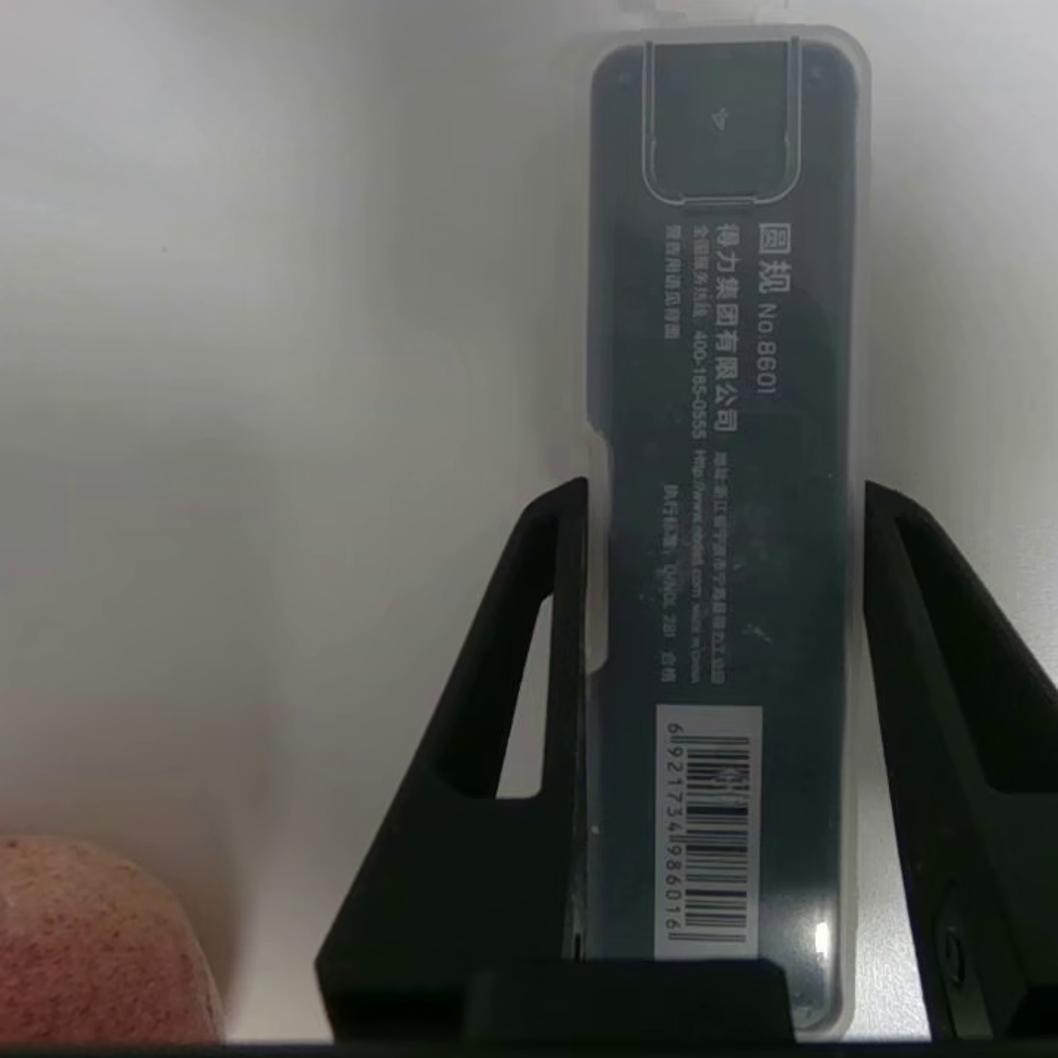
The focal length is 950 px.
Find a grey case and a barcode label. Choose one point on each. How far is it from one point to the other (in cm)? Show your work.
Grey case: at (720, 441), depth ≈ 12.1 cm
Barcode label: at (707, 830), depth ≈ 12.3 cm
Gap in the image plane ≈ 5.0 cm
Depth gap = 12.3 − 12.1 = 0.2 cm
Straight-line distance = √(gap in the image plane² + depth gap²) = √(5.0² + 0.2²) = 5.0 cm
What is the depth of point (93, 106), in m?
0.14
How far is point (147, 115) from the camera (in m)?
0.14
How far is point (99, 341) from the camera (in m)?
0.14
